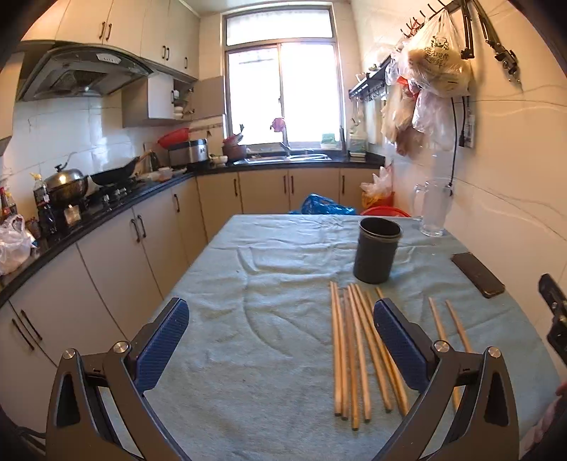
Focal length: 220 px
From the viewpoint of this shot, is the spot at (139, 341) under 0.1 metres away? yes
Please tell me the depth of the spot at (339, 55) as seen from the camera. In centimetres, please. It's about 149.0 centimetres away.
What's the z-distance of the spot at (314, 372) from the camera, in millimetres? Its depth is about 222 millimetres.
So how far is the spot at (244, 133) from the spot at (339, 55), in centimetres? Close to 123.1 centimetres.
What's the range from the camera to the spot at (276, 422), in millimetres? Approximately 163 millimetres.
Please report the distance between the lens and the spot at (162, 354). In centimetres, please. The camera is 7.4 centimetres from the spot at (162, 354).
